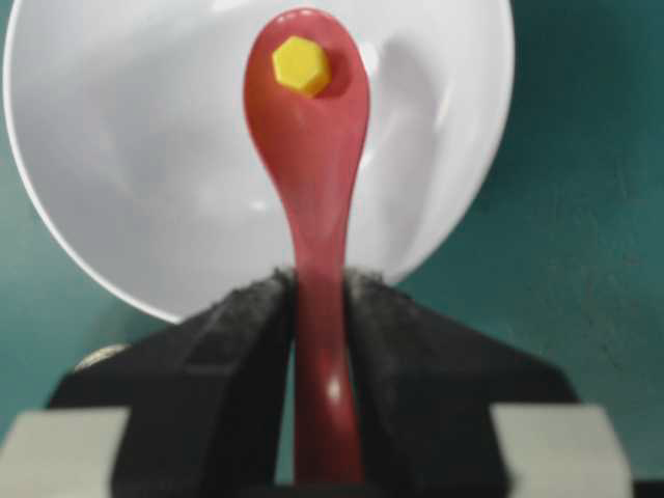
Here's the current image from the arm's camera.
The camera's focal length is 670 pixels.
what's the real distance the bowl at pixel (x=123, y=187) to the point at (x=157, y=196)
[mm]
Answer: 12 mm
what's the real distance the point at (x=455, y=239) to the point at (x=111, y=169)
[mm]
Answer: 125 mm
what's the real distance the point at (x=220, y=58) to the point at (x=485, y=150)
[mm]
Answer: 116 mm
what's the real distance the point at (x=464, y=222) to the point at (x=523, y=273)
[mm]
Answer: 28 mm
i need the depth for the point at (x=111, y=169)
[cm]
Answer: 23.1 cm
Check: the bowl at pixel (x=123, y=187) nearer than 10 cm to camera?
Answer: no
